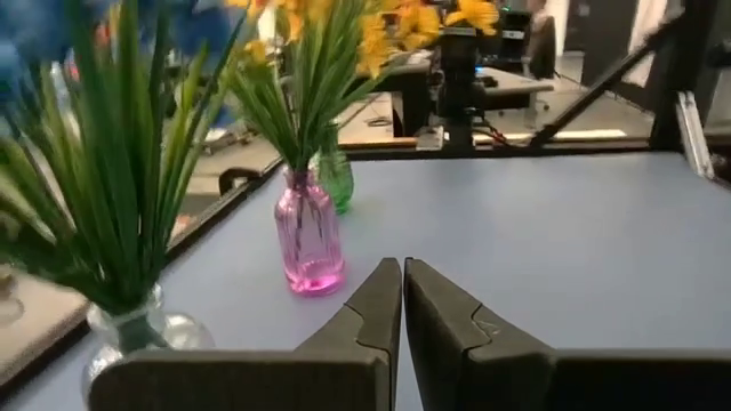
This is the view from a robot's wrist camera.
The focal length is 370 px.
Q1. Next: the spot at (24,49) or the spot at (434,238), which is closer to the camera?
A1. The spot at (24,49).

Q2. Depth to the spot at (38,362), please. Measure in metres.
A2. 0.312 metres.

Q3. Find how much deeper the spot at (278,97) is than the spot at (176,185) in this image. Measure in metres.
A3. 0.128 metres.

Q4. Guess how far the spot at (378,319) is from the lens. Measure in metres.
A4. 0.068 metres.

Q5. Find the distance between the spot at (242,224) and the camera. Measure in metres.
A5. 0.541 metres.

